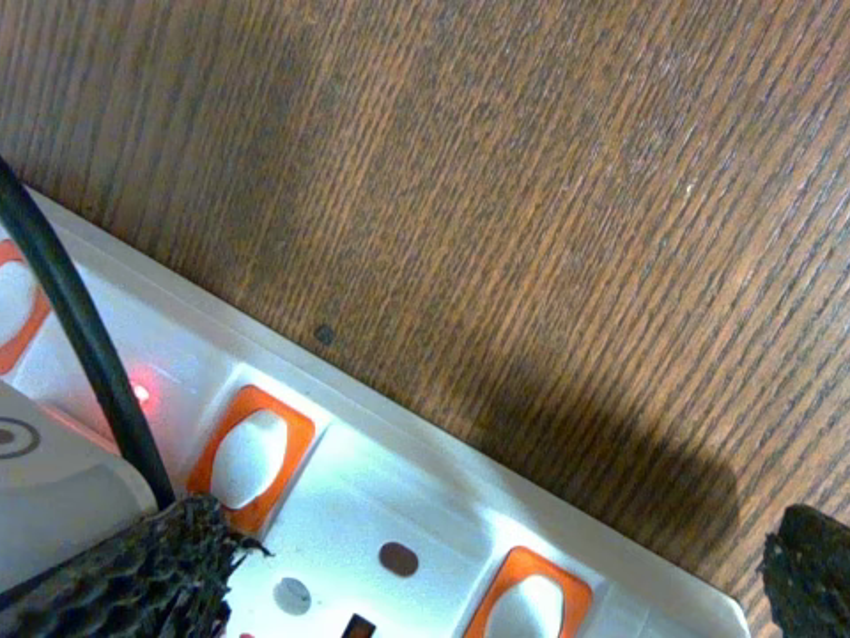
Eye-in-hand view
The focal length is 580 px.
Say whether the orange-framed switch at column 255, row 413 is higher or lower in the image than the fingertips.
higher

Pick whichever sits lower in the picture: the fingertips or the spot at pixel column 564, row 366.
the fingertips

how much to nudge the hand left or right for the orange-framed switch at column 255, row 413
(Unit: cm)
4.2 centimetres left

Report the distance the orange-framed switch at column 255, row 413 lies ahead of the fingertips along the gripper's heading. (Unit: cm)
0.9 centimetres

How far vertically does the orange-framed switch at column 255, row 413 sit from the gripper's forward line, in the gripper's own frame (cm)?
1.6 centimetres up

